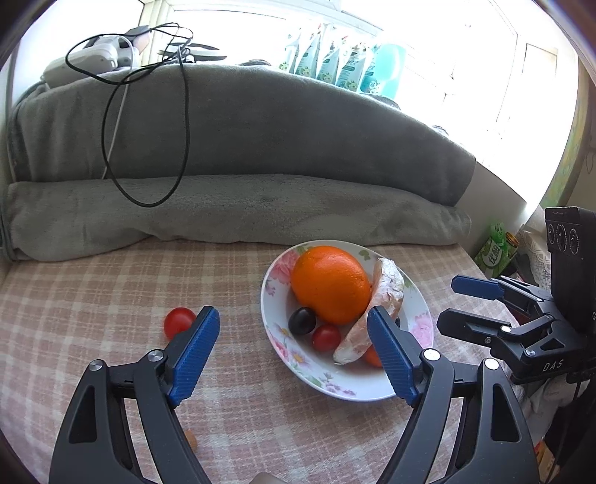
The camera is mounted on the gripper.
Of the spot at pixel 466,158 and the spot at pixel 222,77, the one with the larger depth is the spot at pixel 466,158.
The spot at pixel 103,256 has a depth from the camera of 20.2 cm.
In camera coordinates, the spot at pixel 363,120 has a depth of 25.6 cm.
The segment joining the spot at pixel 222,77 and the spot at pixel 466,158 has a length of 44.3 cm.
